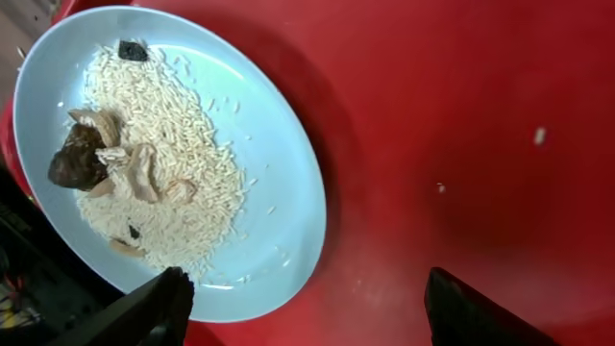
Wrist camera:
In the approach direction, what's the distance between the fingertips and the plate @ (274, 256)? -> 7.7 centimeters.
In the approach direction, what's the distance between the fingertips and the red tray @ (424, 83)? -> 6.8 centimeters.
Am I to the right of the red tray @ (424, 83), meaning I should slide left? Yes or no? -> No.
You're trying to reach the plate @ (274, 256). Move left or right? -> Left.
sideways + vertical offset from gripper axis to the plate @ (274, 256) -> Left 2.0 centimeters, down 5.6 centimeters.
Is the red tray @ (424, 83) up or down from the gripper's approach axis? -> Up.
